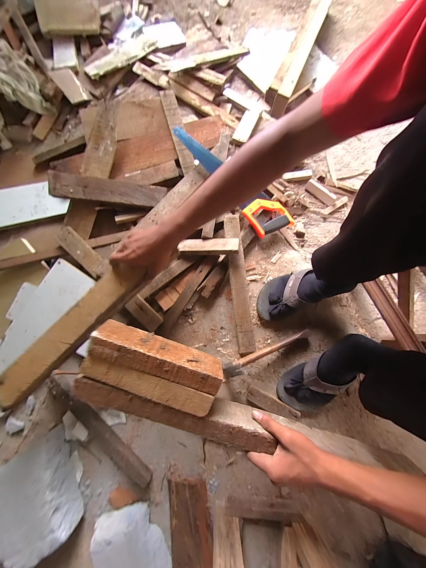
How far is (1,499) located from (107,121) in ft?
3.136

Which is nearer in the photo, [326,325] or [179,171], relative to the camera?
[326,325]

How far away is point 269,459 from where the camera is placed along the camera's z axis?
0.304 meters

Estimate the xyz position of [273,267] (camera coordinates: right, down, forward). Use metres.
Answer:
(0.185, -0.051, 0.582)

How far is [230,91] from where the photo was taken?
0.738 m

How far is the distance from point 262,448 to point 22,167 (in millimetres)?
1049

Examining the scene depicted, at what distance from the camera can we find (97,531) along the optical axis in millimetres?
406

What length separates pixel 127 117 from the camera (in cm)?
63.8

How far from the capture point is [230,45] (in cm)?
79.9

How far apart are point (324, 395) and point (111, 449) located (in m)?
0.528

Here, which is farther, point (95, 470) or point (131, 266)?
point (95, 470)

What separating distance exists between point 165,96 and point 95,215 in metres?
0.461

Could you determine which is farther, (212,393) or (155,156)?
(155,156)

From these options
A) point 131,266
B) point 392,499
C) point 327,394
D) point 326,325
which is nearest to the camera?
point 392,499

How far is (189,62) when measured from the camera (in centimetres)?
68.9

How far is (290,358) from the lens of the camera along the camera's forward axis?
1.727 feet

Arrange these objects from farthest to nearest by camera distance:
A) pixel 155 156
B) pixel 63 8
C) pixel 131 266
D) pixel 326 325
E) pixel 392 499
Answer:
pixel 63 8 → pixel 155 156 → pixel 326 325 → pixel 131 266 → pixel 392 499

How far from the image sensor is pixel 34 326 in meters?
0.497

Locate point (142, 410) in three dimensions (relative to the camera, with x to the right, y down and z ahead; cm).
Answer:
(-11.4, 20.3, 30.8)

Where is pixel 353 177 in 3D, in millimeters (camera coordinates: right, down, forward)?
(506, -381, 689)

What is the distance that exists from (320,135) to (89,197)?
57.5cm

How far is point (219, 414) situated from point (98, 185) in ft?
2.101

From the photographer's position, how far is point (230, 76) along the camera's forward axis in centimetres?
73.6
